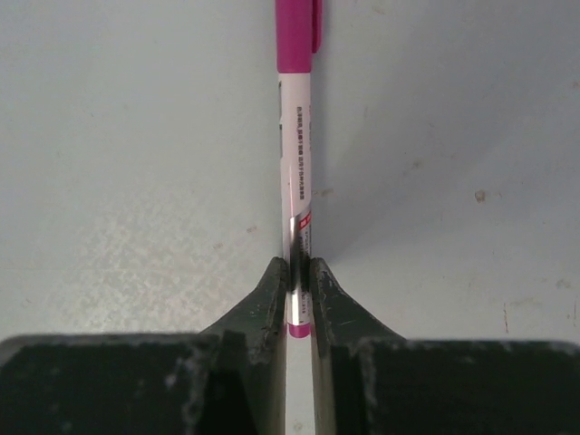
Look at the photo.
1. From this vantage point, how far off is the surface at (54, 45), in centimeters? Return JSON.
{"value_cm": 12.6}
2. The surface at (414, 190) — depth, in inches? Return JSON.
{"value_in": 5.5}
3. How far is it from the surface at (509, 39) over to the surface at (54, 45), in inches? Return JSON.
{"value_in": 5.7}
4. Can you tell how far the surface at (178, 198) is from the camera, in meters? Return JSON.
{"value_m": 0.144}
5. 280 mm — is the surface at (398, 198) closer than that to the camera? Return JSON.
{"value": true}
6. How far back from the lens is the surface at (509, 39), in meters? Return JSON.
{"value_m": 0.121}
